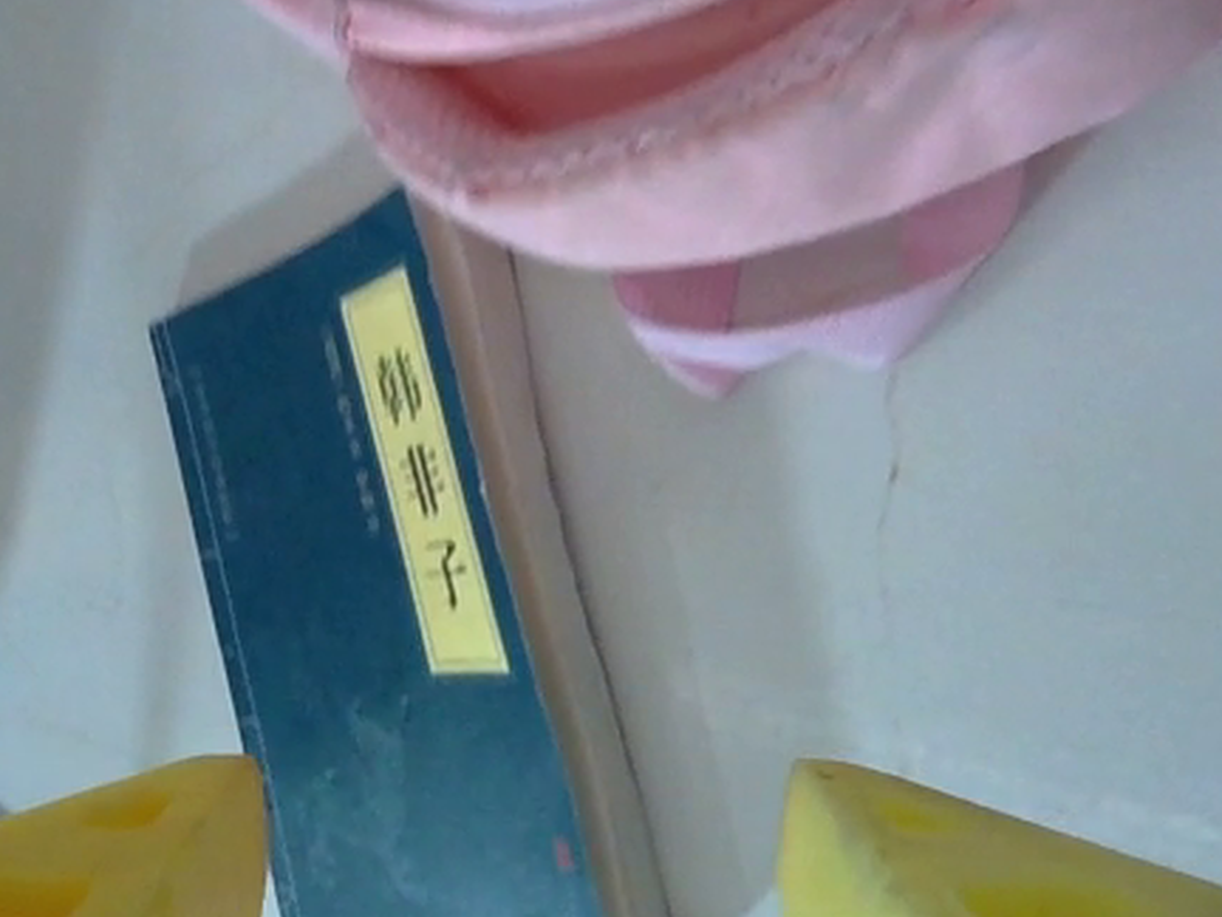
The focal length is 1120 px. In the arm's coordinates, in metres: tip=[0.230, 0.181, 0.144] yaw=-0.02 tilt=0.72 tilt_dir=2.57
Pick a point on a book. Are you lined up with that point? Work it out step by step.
Book: at (371, 612)
Going straight down, the gripper lands at: (961, 534)
Gap right in the picture ~ -0.137 m
Gap up in the picture ~ -0.038 m
Picture right, in the arm's axes = (cos(yaw), sin(yaw)) = (cos(-0.02), sin(-0.02)) = (1.000, -0.020)
Picture up, in the arm's axes = (-sin(yaw), cos(yaw)) = (0.020, 1.000)
Move = gap right * picture right + gap up * picture up = -0.137 * (1.000, -0.020) + (-0.038) * (0.020, 1.000) = (-0.138, -0.035) m
Goal = tip + move = (0.230, 0.181) + (-0.138, -0.035) = (0.092, 0.146) m
Distance to move = sqrt((-0.138)**2 + (-0.035)**2) = 0.142 m
Lined up (within 0.02 m)? 0.142 >= 0.02, so no
